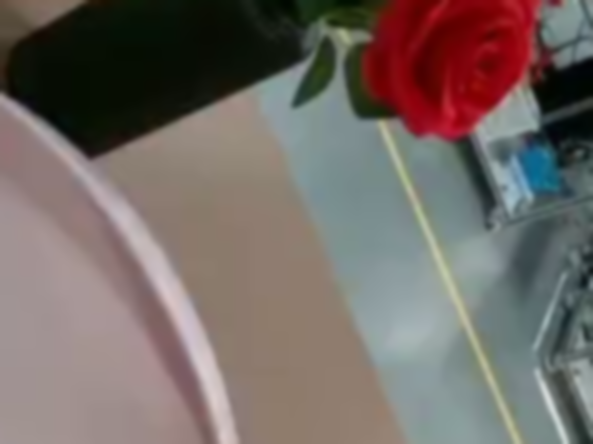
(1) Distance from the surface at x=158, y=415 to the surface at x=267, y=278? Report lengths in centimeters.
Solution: 59.6 centimeters
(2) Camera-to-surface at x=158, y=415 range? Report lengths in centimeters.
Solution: 16.9 centimeters
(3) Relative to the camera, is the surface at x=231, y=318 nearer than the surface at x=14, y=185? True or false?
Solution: false
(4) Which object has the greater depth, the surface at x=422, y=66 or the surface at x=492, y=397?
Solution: the surface at x=492, y=397
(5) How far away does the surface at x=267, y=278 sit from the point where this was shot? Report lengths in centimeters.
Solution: 76.5 centimeters
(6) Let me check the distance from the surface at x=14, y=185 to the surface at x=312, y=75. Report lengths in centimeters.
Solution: 35.6 centimeters
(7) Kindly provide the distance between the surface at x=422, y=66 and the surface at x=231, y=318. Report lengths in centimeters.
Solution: 34.0 centimeters
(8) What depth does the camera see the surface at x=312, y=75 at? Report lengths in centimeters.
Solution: 50.6 centimeters
